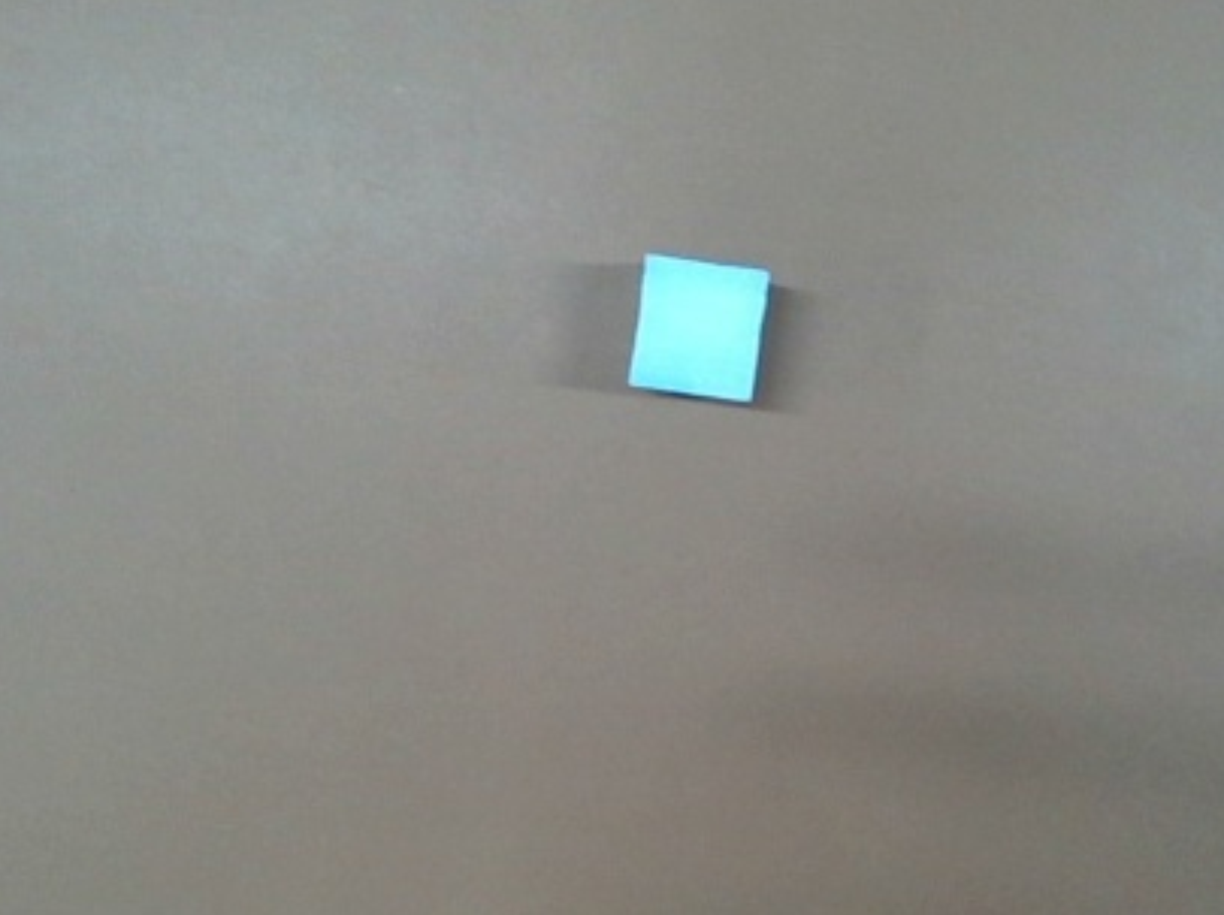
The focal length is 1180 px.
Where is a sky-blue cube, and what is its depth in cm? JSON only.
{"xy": [696, 345], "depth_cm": 55.3}
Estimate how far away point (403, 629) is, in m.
0.638
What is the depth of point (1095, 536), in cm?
63.6
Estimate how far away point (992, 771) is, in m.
0.658
